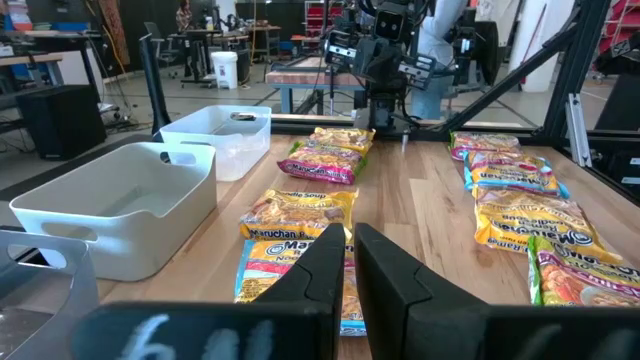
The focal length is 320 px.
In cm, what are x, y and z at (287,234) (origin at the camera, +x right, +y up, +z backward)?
(-3.8, -5.7, -36.0)

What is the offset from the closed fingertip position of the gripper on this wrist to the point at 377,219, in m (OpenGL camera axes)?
(0.064, -0.030, -0.325)

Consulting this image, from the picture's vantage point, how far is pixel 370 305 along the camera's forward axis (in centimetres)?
8.3

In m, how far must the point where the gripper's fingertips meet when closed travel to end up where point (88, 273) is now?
0.238

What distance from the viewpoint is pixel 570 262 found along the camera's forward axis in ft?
0.945

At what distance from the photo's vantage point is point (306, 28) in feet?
16.482

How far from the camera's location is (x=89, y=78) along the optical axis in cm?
349.6

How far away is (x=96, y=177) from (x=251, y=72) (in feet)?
18.323

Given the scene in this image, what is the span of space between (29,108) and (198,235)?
10.597 ft

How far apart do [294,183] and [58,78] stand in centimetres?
396.4

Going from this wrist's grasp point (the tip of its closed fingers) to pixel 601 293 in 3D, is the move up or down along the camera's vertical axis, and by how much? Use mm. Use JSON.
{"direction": "down", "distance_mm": 67}

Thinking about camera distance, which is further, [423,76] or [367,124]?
[367,124]

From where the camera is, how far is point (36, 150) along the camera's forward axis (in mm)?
3041

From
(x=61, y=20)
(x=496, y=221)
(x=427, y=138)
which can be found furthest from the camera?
(x=61, y=20)

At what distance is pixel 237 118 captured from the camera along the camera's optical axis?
68.9 cm

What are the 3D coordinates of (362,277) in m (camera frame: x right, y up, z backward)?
(0.011, -0.026, -0.090)

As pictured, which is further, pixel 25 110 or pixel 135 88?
pixel 135 88

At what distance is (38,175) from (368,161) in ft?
10.033

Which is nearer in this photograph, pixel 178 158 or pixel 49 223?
pixel 49 223

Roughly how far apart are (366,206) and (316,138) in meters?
0.228

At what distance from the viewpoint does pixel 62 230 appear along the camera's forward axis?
11.88 inches

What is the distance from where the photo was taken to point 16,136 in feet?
10.552

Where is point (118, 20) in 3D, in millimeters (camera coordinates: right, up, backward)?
(-2921, 2331, -4600)

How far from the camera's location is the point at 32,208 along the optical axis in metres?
0.328

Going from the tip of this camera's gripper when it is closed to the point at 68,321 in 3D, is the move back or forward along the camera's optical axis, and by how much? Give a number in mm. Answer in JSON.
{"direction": "forward", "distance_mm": 121}

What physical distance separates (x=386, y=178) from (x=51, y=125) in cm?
320.0

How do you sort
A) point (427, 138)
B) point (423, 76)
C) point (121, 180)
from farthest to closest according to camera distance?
point (427, 138) → point (423, 76) → point (121, 180)
